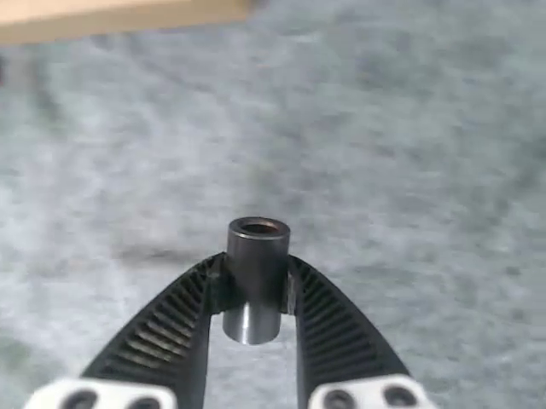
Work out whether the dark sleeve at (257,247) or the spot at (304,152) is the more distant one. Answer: the spot at (304,152)
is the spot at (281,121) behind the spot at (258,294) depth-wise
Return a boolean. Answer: true
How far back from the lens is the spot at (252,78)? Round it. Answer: 13 cm
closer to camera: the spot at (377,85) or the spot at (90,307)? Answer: the spot at (377,85)
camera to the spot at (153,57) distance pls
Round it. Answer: 13 cm
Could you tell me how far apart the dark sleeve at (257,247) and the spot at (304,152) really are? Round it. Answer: 4 cm
